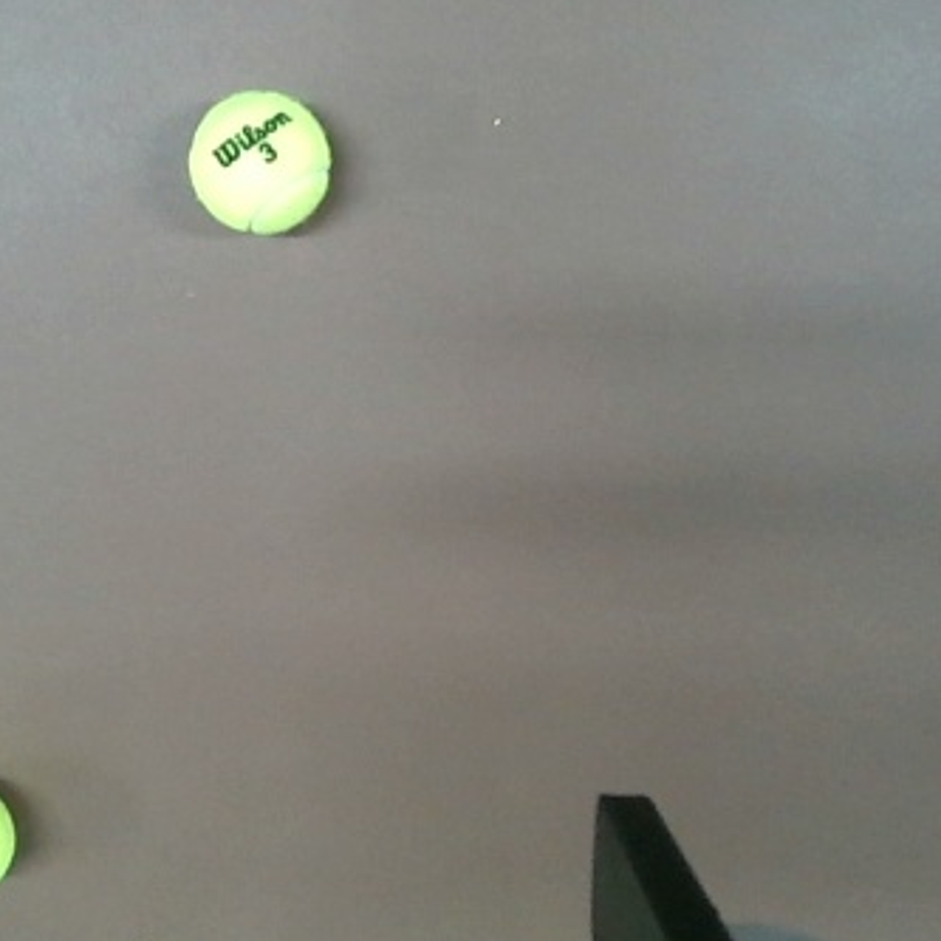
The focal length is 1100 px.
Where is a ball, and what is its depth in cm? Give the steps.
Pixel: (261, 159)
Endpoints: (259, 91), (259, 233)
Span in pixels = 233 - 91 = 142 px
Physical span: about 6.6 cm
Distance = focal length * physical span / span in pixels = 1100 * 6.6 / 142 = 51.1 cm
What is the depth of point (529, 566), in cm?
62.0
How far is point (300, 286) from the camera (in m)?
0.59
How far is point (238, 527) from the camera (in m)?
0.62
